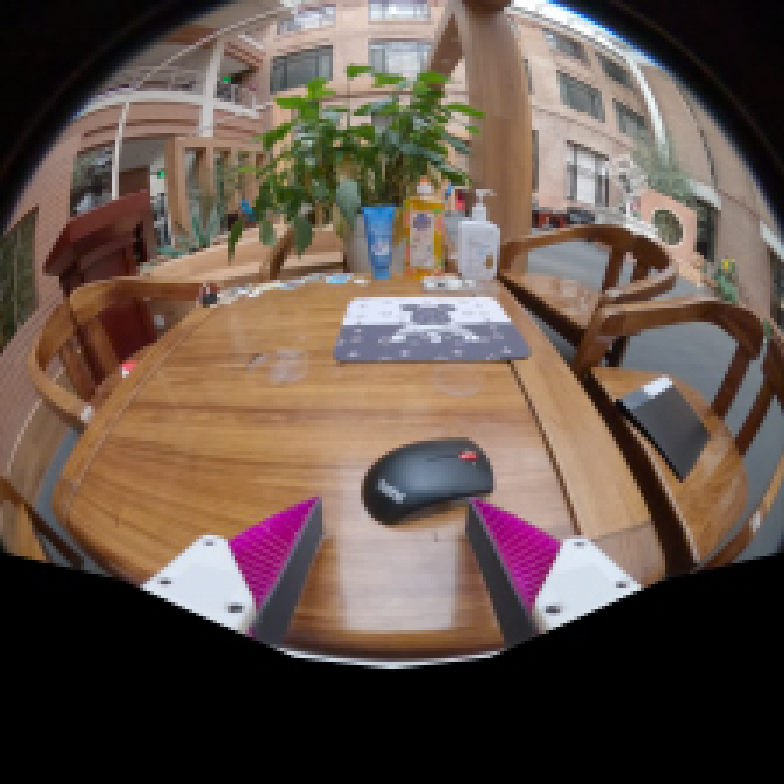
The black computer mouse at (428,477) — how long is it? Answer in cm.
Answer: 9.4 centimetres.
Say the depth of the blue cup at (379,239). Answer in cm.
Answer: 57.0 centimetres.
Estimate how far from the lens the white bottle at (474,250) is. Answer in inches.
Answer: 22.2 inches.
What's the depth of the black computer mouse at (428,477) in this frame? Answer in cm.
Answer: 20.2 centimetres.
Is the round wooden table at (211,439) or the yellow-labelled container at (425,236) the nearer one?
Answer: The round wooden table.
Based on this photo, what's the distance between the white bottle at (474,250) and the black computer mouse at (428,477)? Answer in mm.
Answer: 522 millimetres.
